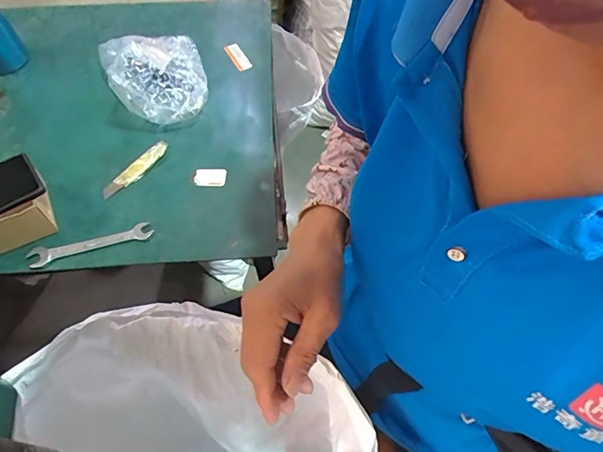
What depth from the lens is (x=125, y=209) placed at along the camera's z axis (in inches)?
22.31

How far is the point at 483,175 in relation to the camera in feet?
0.665

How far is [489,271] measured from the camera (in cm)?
22.2

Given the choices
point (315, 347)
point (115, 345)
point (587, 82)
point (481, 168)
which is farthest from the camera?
point (115, 345)

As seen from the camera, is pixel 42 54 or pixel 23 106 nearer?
pixel 23 106

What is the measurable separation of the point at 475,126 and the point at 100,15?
0.916m

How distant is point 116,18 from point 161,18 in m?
0.120

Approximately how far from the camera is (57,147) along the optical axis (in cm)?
63.4

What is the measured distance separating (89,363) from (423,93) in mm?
444

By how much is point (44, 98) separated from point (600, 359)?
801 millimetres

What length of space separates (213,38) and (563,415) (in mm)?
768

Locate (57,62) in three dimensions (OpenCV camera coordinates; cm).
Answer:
(-43.2, -29.1, 76.9)

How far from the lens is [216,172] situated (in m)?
0.604

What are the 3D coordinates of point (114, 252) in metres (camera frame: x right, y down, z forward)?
(-0.228, 0.032, 0.526)

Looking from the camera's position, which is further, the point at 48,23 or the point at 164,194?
the point at 48,23

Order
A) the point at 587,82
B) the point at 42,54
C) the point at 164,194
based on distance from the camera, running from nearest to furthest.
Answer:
1. the point at 587,82
2. the point at 164,194
3. the point at 42,54

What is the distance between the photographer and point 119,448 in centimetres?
56.0

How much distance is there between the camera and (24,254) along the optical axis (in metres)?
0.519

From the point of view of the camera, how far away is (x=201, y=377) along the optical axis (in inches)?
18.33

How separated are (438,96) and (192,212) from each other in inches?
16.61

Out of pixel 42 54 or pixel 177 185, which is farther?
pixel 42 54

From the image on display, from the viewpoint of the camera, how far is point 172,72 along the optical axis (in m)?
0.706

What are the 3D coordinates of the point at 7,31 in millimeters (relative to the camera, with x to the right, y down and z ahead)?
(-502, -334, 745)
